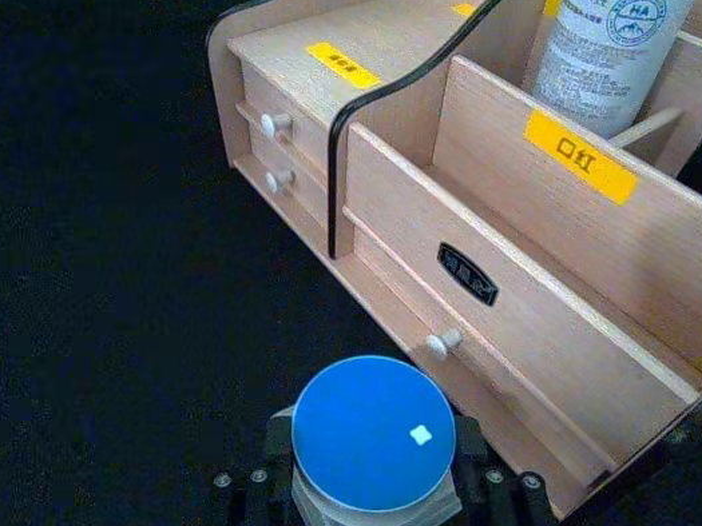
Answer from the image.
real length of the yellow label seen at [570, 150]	1.9 inches
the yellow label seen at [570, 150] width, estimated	0.5 inches
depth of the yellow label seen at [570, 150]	8.0 inches
